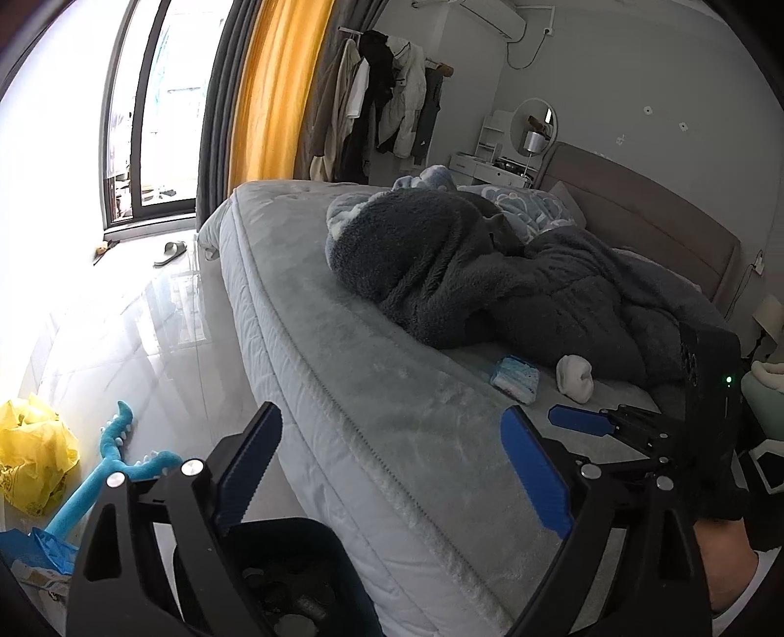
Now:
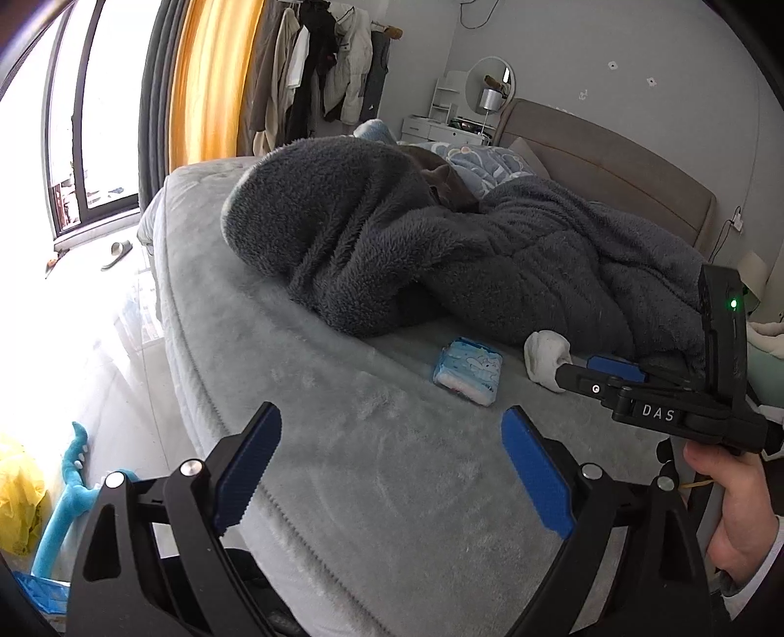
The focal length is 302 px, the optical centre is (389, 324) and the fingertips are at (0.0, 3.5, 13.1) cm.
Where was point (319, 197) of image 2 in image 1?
[417, 238]
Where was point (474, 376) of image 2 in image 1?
[521, 382]
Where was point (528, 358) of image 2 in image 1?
[559, 375]
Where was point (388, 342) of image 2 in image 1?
[456, 353]
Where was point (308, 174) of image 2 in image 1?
[409, 219]
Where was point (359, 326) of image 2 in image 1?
[439, 338]
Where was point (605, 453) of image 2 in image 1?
[616, 449]
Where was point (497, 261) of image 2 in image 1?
[541, 298]
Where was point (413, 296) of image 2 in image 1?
[475, 321]
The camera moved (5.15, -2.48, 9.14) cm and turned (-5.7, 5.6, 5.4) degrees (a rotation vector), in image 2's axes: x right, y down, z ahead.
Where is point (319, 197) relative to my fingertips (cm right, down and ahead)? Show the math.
In image 1: (417, 238)
Lens distortion: too large to triangulate
Depth ≈ 25.4 cm
Right of the camera ≈ -6.5 cm
Down from the camera ≈ -11.6 cm
Offset = (right, down, depth) - fingertips = (-6.5, -11.6, 25.4) - (0.0, 3.5, 13.1) = (-6.5, -15.1, 12.3) cm
Between the fingers? no
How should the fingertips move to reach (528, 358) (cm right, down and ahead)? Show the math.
In image 1: (559, 375)
Lens distortion: too large to triangulate
Depth ≈ 30.5 cm
Right of the camera ≈ 15.2 cm
Down from the camera ≈ 3.7 cm
Offset = (right, down, depth) - fingertips = (15.2, 3.7, 30.5) - (0.0, 3.5, 13.1) = (15.2, 0.2, 17.4) cm
Between the fingers? no
